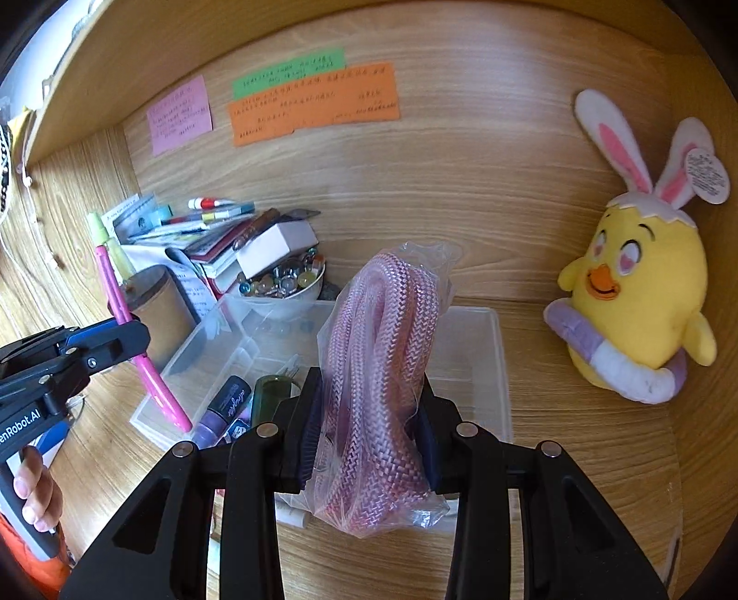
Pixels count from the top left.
1. Checking: how far is pixel (262, 174) from my camera right now?
[1] 12.2 in
[2] 7.1 in
1
2. How far apart, point to point, are pixel (503, 253) and pixel (509, 102)?
[1] 6.5 in
[2] 11.4 in
1
3. Farther one, pixel (567, 371) or pixel (503, 253)?
[1] pixel (567, 371)
[2] pixel (503, 253)
2
4. Checking: how far is pixel (594, 354) from my camera right now?
[1] 2.8 in
[2] 6.0 in
2
